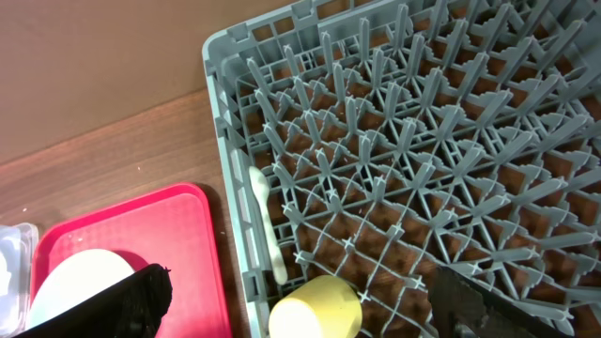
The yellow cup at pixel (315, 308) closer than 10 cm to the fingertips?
nope
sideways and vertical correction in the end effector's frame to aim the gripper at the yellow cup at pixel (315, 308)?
1.6 cm to the right and 16.7 cm down
